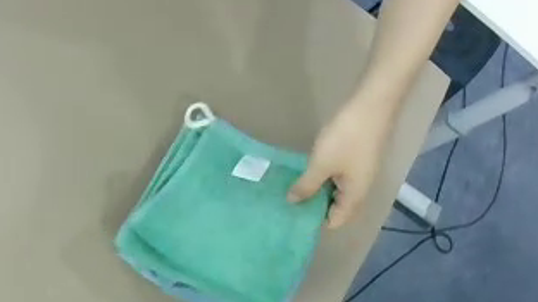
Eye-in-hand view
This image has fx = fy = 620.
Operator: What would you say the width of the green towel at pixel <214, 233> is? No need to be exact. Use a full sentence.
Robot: The estimated width of the green towel at pixel <214, 233> is 0.18 metres.
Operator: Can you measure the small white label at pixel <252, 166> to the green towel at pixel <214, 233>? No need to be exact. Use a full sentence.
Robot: The Euclidean distance from the small white label at pixel <252, 166> to the green towel at pixel <214, 233> measures 0.08 metres.
